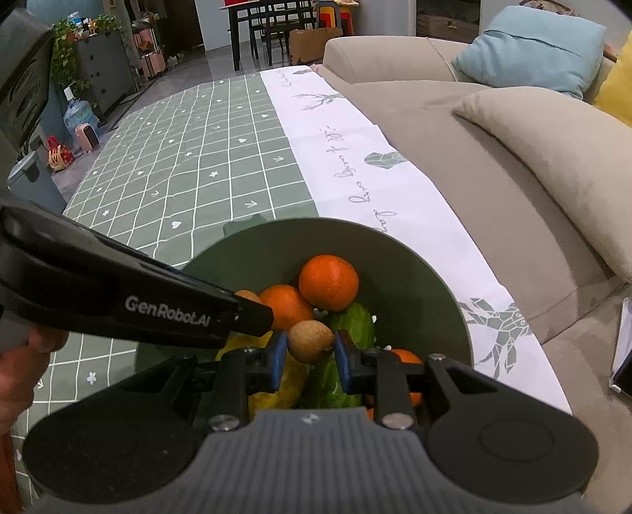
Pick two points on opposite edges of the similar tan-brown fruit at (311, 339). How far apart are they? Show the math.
Real size ≈ 2.1 cm
Endpoints: (311, 320), (311, 363)
Apparent size = 363 - 320 = 43 px
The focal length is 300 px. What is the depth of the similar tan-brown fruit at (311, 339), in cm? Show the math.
Distance = focal length · real size / apparent size = 300 · 2.1 / 43 = 14.7 cm
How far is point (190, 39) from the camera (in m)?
3.704
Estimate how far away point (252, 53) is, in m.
2.856
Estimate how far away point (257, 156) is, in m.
0.426
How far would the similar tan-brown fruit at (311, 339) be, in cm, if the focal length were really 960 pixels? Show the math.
Distance = focal length · real size / apparent size = 960 · 2.1 / 43 = 46.9 cm
